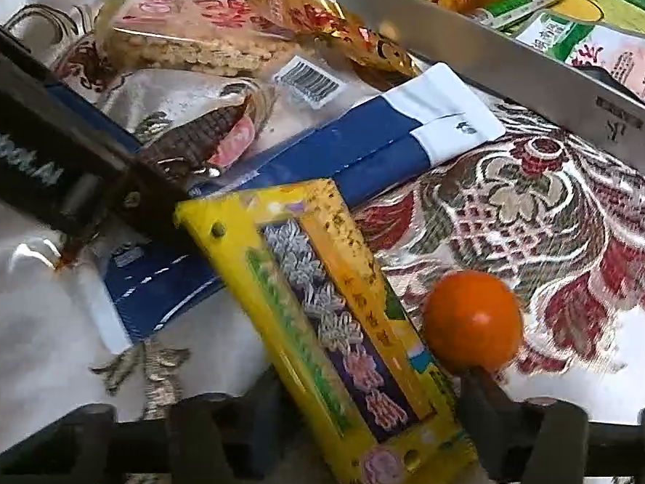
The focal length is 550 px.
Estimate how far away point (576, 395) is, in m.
0.166
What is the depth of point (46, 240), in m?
0.176
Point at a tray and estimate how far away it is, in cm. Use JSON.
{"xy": [606, 110], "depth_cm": 22.6}
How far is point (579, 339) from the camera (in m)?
0.176
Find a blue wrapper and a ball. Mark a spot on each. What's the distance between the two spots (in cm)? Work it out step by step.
Blue wrapper: pixel (359, 154), depth ~ 20.4 cm
Ball: pixel (473, 321), depth ~ 15.4 cm
Gap in the image plane ~ 6.6 cm
Depth gap = 20.4 - 15.4 = 5.0 cm
Distance = sqrt(gap in the image plane**2 + depth gap**2) = sqrt(6.6**2 + 5.0**2) = 8.3 cm
